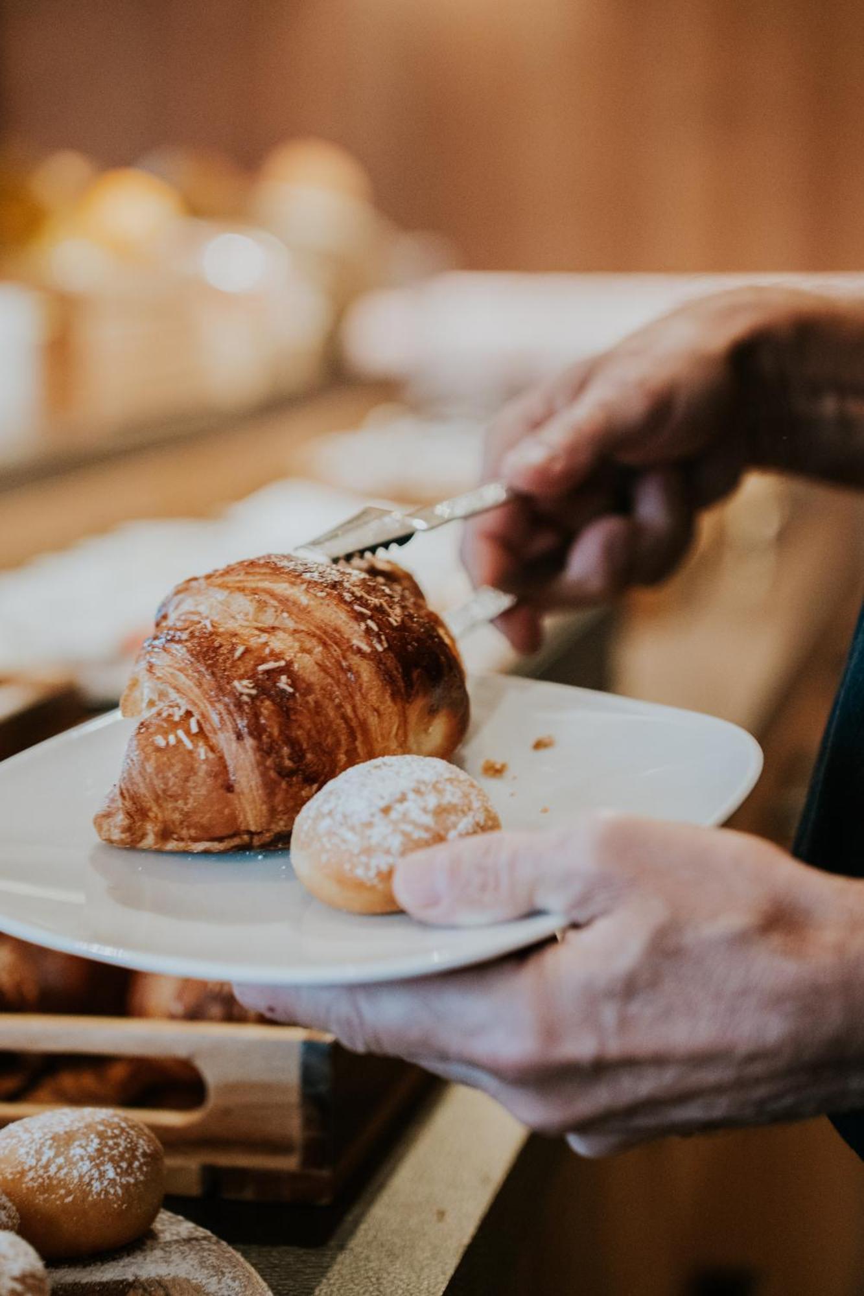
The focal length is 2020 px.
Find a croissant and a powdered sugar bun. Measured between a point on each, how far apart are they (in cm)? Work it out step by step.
Croissant: pixel (277, 697), depth ≈ 59.8 cm
Powdered sugar bun: pixel (382, 825), depth ≈ 55.8 cm
Gap in the image plane ≈ 4.7 cm
Depth gap = 59.8 - 55.8 = 4.0 cm
Straight-line distance = √(gap in the image plane² + depth gap²) = √(4.7² + 4.0²) = 6.2 cm
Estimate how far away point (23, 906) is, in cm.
55.2
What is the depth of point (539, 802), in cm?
62.3
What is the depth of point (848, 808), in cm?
72.9
